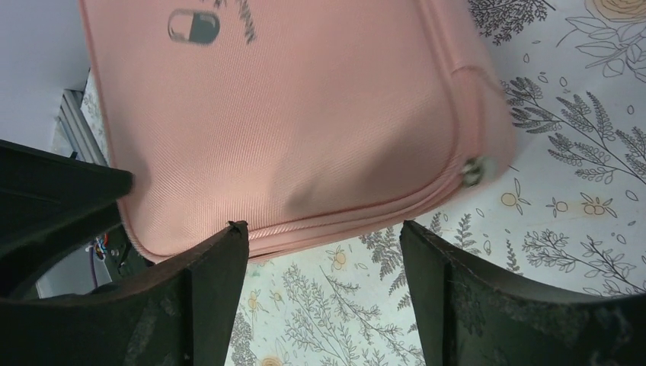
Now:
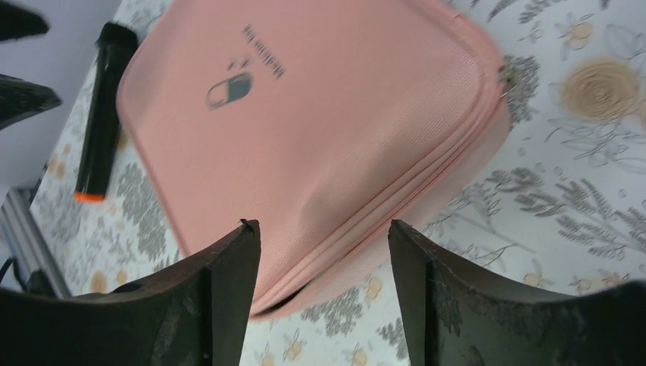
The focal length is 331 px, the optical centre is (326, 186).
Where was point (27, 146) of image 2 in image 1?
[72, 49]
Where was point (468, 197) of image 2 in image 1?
hidden
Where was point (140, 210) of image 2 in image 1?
hidden
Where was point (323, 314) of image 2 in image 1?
hidden
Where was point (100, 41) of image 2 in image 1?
out of view
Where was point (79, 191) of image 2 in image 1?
hidden
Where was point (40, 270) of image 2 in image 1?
[93, 163]
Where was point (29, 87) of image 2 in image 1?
moved
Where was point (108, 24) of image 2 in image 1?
out of view
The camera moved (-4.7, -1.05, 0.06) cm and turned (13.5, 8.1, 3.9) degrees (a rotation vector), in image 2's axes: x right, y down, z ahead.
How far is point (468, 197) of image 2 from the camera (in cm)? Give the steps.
Match in image 1: hidden, so can't triangulate
Estimated depth ≈ 23.7 cm
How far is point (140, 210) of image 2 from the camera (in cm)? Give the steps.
Match in image 1: hidden, so can't triangulate
Estimated depth ≈ 42.0 cm
